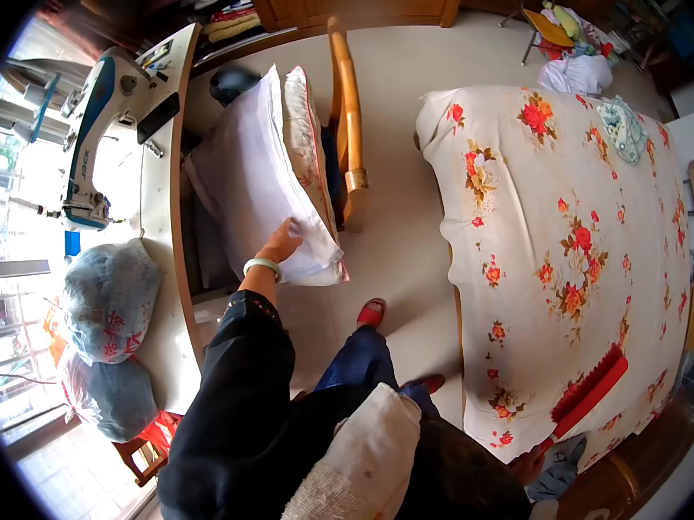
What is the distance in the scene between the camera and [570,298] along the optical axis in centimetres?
66.5

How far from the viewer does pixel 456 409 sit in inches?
44.49

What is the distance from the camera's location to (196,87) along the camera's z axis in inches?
44.83

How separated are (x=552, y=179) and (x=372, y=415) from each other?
87.8 cm

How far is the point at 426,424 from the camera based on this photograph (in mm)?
254

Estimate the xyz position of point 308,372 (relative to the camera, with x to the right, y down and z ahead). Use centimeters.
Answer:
(-19.4, 55.3, 121.8)

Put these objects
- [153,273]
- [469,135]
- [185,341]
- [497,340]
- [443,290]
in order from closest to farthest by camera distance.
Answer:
[153,273]
[185,341]
[469,135]
[497,340]
[443,290]

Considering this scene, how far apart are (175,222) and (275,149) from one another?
1.013 ft

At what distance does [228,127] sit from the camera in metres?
0.675

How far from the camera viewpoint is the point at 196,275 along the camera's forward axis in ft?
3.626

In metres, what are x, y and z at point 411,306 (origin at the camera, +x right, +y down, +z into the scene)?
(0.293, 0.212, 1.175)

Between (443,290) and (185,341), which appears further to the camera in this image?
(443,290)

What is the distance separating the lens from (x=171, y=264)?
1.650ft

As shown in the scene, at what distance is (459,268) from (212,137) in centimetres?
95.5

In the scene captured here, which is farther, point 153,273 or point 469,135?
point 469,135

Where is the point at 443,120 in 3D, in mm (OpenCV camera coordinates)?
(323, -477, 776)

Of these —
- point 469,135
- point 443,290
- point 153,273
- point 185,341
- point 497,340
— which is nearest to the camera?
point 153,273

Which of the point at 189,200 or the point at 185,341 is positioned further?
the point at 189,200

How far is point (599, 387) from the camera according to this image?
0.347 m

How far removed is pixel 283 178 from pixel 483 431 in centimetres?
116.3

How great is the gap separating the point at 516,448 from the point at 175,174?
4.844 ft

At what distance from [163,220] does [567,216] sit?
1.173 m

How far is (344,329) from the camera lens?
1.233 metres
